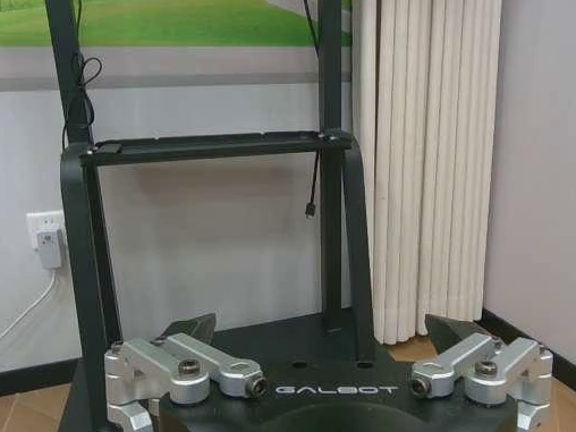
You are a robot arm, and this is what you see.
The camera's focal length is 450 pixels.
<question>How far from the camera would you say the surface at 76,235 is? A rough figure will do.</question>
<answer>77 centimetres</answer>
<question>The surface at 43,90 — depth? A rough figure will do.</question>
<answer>92 centimetres</answer>
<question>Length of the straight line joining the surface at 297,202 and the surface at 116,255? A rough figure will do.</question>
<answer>46 centimetres</answer>
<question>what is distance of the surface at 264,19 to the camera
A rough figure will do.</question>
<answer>101 centimetres</answer>
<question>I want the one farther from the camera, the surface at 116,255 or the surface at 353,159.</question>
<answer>the surface at 116,255</answer>
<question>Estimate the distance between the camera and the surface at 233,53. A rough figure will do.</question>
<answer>101 centimetres</answer>
